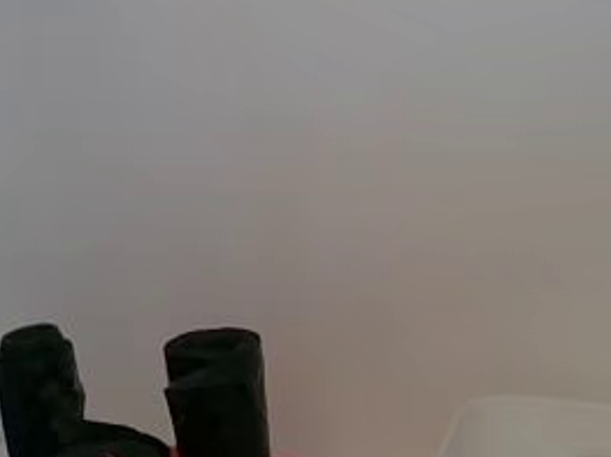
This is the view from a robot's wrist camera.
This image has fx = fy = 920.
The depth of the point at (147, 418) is 64.5 cm.
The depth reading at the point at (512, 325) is 54.9 cm.
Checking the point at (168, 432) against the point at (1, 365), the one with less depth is the point at (1, 365).
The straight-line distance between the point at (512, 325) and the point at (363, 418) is 11.8 cm.
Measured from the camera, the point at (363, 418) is 59.5 cm away.
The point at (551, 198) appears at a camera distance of 52.5 cm.
